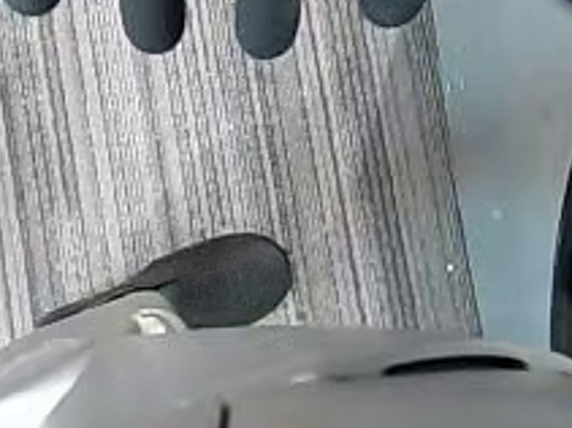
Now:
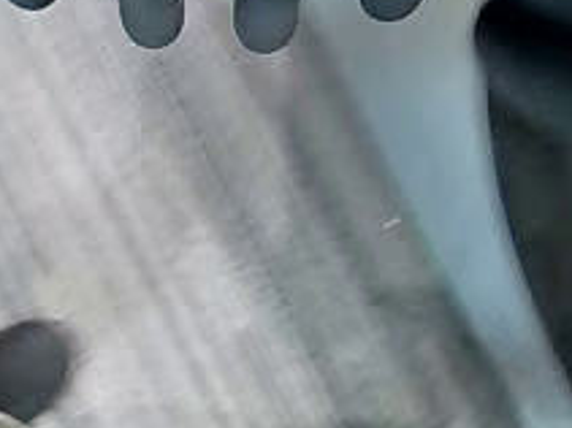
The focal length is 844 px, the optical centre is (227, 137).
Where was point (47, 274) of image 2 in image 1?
[72, 207]
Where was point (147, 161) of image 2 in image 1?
[206, 123]
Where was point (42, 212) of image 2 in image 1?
[85, 144]
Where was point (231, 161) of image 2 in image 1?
[292, 149]
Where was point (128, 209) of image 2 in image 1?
[172, 167]
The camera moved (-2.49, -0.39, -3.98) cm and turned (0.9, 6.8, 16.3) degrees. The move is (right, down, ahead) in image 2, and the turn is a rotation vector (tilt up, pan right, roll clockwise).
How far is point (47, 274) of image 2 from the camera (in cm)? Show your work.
Same point in image 1: (72, 207)
Lens distortion: small
Corrected for the turn = (72, 207) rotated by (-0.9, -6.8, -16.3) degrees = (-4, 279)
Shift in x = -4 - 47 = -51 px
Pixels from centre = -4 - 227 = -231 px
Depth = (focal length * move right - pixels from centre * move ahead) / shift = (844 * (-2.49) - (-231) * (-3.98)) / (-51) = (-2101.56 - 919.38) / (-51) = -3020.94 / (-51) = 59.2 cm
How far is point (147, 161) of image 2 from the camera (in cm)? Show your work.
Same point in image 1: (206, 123)
Lens distortion: small
Corrected for the turn = (206, 123) rotated by (-0.9, -6.8, -16.3) degrees = (105, 157)
Shift in x = 105 - 147 = -42 px
Pixels from centre = 105 - 227 = -122 px
Depth = (focal length * move right - pixels from centre * move ahead) / shift = (844 * (-2.49) - (-122) * (-3.98)) / (-42) = (-2101.56 - 485.56) / (-42) = -2587.12 / (-42) = 61.6 cm
